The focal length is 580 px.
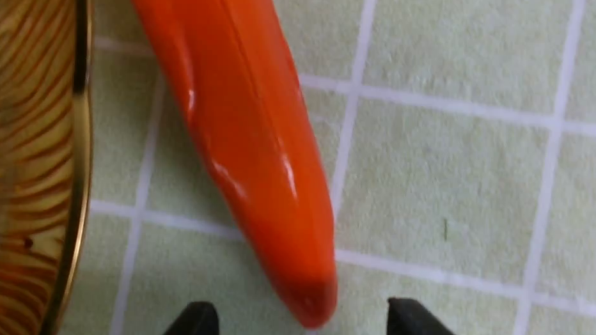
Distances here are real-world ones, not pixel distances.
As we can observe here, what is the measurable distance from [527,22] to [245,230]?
8.2cm

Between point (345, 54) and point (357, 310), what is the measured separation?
63mm

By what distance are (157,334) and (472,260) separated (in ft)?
0.260

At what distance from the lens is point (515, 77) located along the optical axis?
0.140 metres

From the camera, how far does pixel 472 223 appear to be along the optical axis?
140 millimetres

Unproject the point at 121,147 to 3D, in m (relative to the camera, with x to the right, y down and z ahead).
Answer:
(-0.044, -0.005, 0.144)

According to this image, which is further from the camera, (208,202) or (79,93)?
(208,202)

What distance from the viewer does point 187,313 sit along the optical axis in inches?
4.19

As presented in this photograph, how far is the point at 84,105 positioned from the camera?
118 mm

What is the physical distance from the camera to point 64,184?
12.4 cm

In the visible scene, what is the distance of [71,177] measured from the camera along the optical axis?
0.403 feet

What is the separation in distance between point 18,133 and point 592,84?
0.136 meters

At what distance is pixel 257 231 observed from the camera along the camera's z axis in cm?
12.6

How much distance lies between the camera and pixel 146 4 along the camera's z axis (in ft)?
0.393

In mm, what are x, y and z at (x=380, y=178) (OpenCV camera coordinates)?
(20, 3, 141)

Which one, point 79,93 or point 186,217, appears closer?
point 79,93

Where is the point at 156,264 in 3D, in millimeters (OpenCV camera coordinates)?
(-35, 24, 143)

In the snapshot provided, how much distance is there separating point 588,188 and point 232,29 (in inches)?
3.55

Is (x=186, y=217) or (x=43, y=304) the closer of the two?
(x=43, y=304)

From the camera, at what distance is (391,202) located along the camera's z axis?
14.1 centimetres
